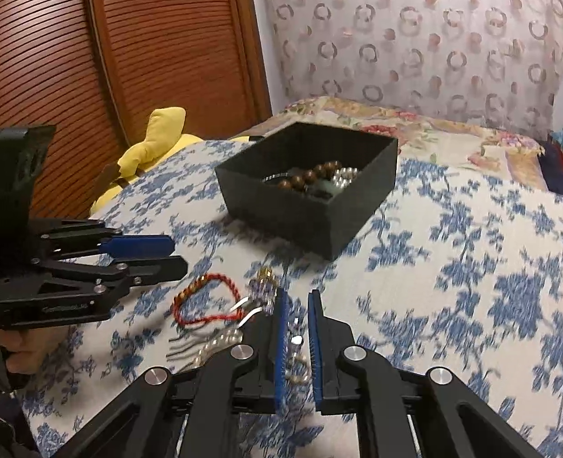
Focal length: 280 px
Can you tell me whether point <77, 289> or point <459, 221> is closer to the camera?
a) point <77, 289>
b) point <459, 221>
a
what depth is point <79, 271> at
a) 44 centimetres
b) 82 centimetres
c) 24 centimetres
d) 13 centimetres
d
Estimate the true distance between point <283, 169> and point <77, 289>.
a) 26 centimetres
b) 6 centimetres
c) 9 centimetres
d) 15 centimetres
a
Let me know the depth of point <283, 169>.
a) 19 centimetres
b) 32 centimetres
b
